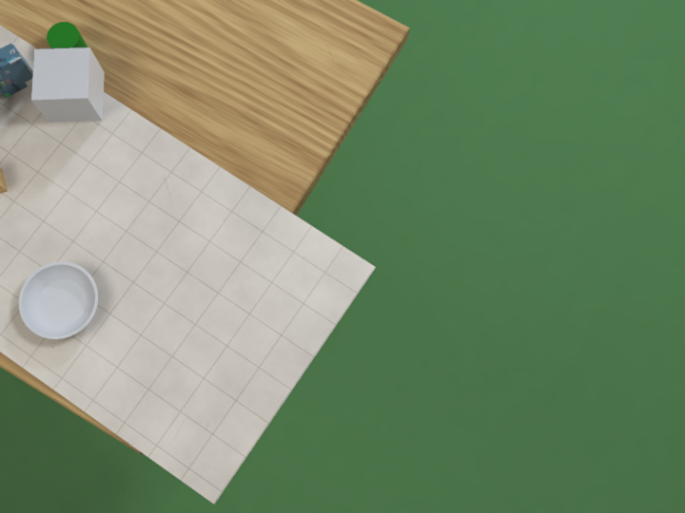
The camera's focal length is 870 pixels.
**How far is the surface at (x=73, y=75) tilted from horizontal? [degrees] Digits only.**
0

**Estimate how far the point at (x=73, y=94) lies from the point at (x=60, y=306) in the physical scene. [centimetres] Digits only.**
20.7

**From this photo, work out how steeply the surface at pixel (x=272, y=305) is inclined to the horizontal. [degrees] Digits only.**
0

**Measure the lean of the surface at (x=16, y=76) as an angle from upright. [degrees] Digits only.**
0

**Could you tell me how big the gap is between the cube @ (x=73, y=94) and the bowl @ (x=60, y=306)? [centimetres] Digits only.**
15.3

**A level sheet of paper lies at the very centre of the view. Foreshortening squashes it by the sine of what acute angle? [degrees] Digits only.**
75

